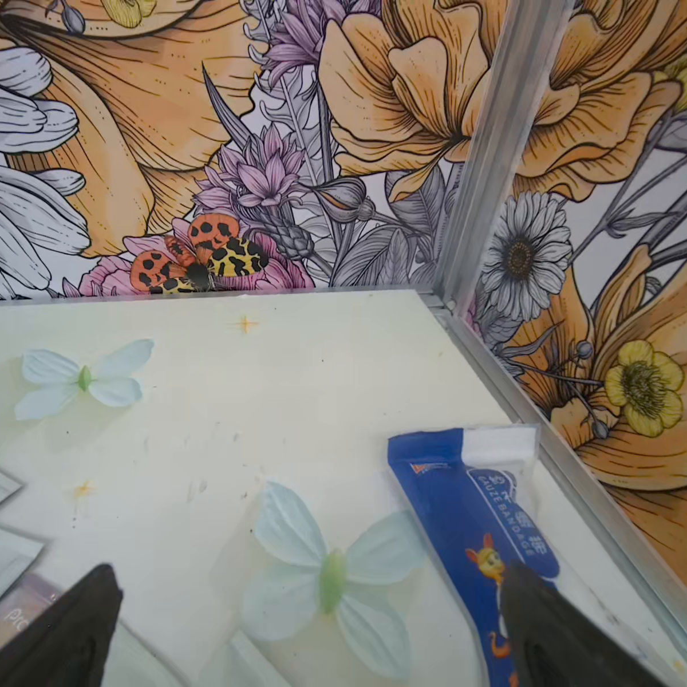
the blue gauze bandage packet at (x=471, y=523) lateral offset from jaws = right 9.8 cm
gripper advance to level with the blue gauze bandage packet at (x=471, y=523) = 10.7 cm
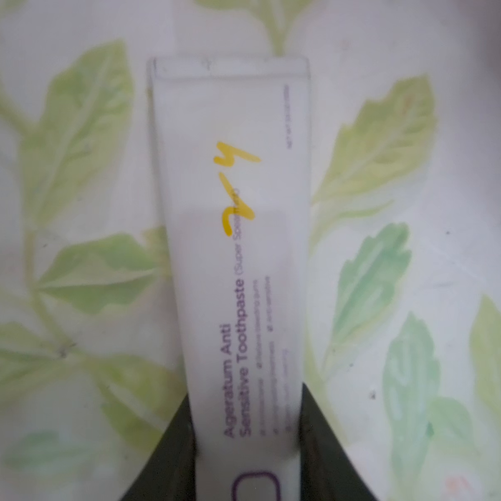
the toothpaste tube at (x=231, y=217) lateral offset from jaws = left 0.7 cm
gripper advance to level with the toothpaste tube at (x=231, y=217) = 1.7 cm
